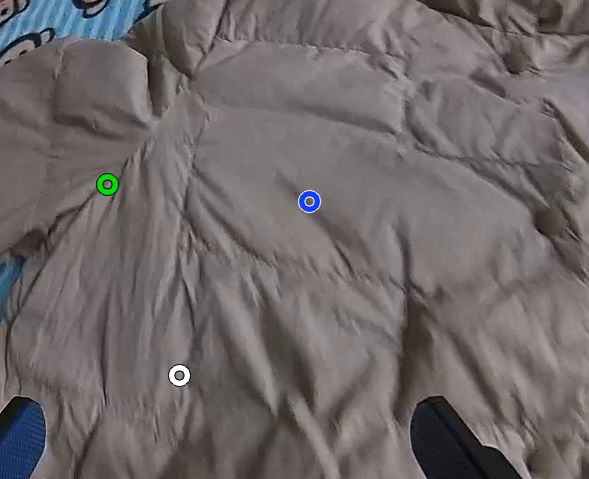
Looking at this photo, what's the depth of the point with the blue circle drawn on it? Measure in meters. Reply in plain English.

The distance from the camera to the point with the blue circle drawn on it is 0.187 m.

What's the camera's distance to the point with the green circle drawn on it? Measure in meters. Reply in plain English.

The point with the green circle drawn on it is at a depth of 0.206 m.

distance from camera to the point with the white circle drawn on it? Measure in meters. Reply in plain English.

The image puts the point with the white circle drawn on it at a depth of 0.188 m.

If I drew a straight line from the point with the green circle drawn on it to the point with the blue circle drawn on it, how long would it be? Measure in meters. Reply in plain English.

The vector from the point with the green circle drawn on it to the point with the blue circle drawn on it has a length of 0.103 m.

